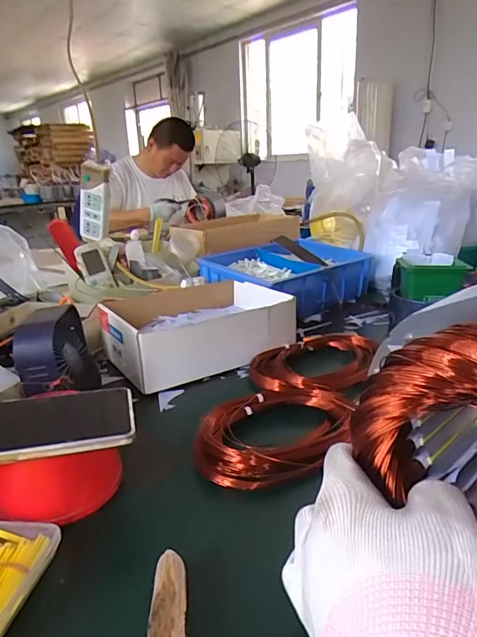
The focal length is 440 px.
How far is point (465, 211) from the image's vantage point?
0.853m

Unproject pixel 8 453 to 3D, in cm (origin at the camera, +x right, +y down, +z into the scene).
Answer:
(-15.9, 9.3, 30.4)

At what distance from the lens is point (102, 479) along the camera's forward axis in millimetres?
356

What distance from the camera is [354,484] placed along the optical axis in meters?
0.205

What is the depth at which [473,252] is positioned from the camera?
36.64 inches

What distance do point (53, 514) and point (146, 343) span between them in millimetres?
215

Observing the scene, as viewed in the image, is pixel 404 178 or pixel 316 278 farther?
pixel 404 178

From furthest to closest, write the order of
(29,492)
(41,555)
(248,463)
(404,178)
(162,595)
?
1. (404,178)
2. (248,463)
3. (29,492)
4. (41,555)
5. (162,595)

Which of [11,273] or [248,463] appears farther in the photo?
[11,273]

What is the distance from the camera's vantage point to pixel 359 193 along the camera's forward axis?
1088mm

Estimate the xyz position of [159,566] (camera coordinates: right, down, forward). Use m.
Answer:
(-0.049, 0.154, 0.272)

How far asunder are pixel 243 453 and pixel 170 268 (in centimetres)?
50.6

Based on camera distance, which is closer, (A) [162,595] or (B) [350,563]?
(B) [350,563]

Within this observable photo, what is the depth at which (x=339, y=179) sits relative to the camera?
1045 millimetres

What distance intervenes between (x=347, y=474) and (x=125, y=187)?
2182 millimetres

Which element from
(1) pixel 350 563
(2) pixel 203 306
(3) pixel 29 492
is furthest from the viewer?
(2) pixel 203 306

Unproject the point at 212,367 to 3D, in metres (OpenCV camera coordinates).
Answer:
(-0.034, 0.064, 0.576)

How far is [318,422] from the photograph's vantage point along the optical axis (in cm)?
46.0

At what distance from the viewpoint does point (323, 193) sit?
1.099 metres

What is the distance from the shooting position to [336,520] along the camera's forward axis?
7.46 inches

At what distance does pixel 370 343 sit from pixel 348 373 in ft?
0.302

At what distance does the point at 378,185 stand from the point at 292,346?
2.090 ft

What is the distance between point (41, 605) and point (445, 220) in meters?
0.849
